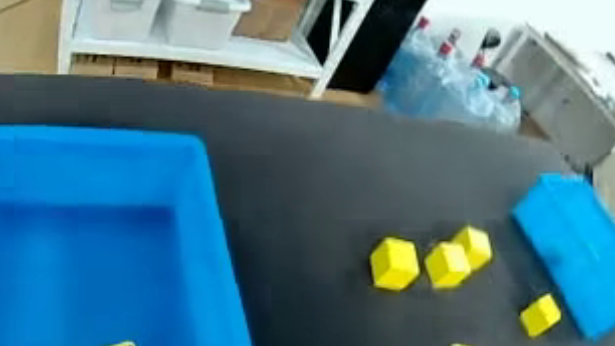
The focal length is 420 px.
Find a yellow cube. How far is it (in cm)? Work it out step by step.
Position in the image: (394, 262)
Endpoints: (394, 238), (394, 288)
Size in pixels = 288 − 238 = 50 px
True size ≈ 4.4 cm
Depth = focal length × true size / size in pixels = 420 × 4.4 / 50 = 37.0 cm
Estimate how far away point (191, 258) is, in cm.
27.8
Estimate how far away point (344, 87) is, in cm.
199.5
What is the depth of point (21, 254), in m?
0.25
